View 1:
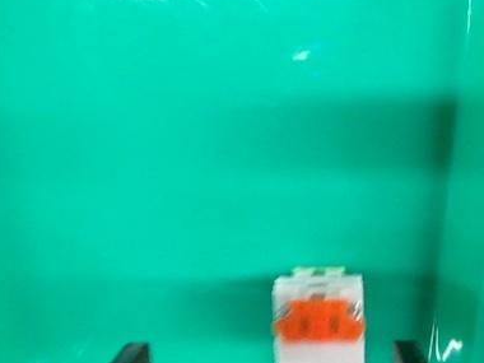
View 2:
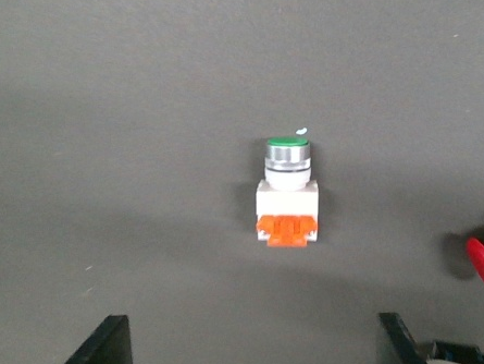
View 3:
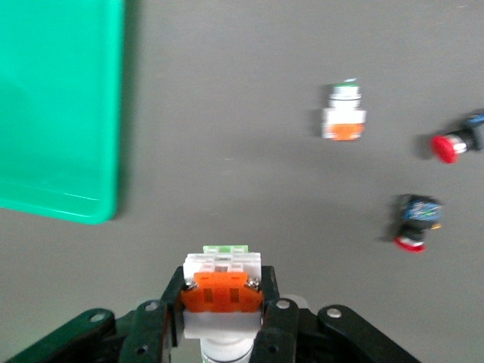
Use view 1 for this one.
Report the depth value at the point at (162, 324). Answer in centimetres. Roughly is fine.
The depth is 23 cm.

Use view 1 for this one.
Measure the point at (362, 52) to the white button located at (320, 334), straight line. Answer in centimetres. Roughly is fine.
I'd say 11 cm.

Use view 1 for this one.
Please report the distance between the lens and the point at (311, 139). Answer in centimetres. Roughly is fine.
Looks like 20 cm.

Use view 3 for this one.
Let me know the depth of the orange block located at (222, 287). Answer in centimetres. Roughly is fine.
The camera is 13 cm from the orange block located at (222, 287).

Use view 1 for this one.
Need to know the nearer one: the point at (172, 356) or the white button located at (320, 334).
The white button located at (320, 334) is nearer.

